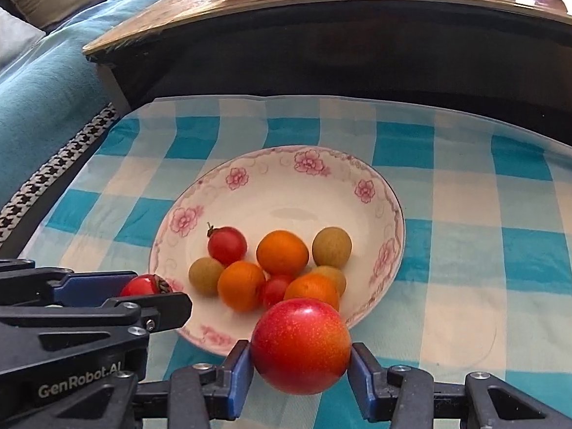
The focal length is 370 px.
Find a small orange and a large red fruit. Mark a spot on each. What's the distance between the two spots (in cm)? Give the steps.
Small orange: pixel (241, 282), depth ≈ 22.6 cm
Large red fruit: pixel (301, 341), depth ≈ 12.2 cm
Difference in the image plane ≈ 4.0 cm
Depth difference = 22.6 − 12.2 = 10.4 cm
Distance = √(difference in the image plane² + depth difference²) = √(4.0² + 10.4²) = 11.1 cm
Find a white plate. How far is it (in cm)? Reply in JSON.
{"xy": [301, 189], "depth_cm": 29.3}
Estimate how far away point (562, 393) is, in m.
0.169
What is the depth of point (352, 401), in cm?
20.5
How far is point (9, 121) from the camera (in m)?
0.288
